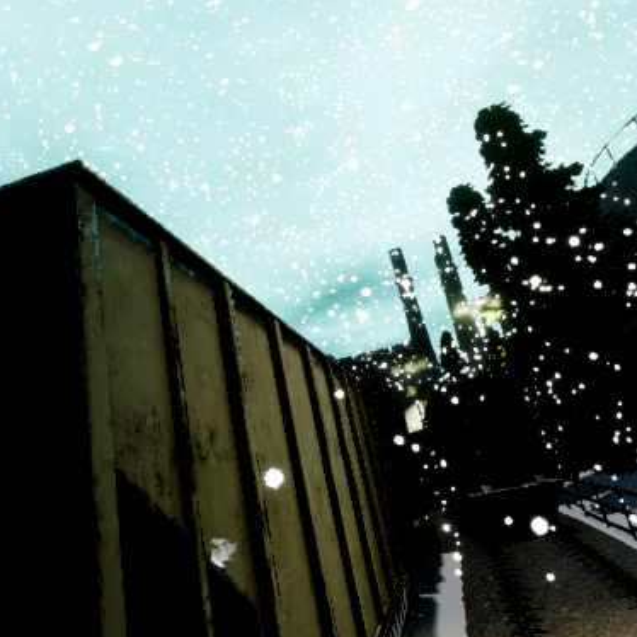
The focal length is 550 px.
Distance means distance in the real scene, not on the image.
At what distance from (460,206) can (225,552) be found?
96.3 ft

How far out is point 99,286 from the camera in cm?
212

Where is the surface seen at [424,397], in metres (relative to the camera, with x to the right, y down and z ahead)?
(12.13, 9.04, 66.41)

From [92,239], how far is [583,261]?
74.7 ft

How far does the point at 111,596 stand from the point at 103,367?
0.76m

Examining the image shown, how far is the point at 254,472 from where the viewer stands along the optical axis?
3193 millimetres

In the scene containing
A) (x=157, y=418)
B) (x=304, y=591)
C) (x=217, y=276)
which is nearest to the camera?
(x=157, y=418)

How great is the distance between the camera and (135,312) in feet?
7.84

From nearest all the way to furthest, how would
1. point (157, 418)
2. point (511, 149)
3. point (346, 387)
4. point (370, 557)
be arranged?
1. point (157, 418)
2. point (370, 557)
3. point (346, 387)
4. point (511, 149)

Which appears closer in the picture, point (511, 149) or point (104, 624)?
point (104, 624)

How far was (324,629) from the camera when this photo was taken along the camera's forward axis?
13.1ft

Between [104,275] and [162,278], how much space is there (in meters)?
0.50

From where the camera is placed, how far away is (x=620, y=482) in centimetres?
2473

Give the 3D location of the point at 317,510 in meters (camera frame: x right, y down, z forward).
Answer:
(-0.04, 1.58, 4.74)

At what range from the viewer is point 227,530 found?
2.83 m

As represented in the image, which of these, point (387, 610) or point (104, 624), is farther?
point (387, 610)

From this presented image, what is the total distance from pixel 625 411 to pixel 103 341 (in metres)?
22.1

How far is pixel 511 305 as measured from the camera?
28.7 m

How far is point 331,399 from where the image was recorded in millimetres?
6657

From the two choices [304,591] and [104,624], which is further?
[304,591]

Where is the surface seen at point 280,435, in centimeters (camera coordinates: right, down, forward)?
(-31, 86, 419)

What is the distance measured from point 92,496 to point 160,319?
1.01m

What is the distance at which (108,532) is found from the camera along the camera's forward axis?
184cm
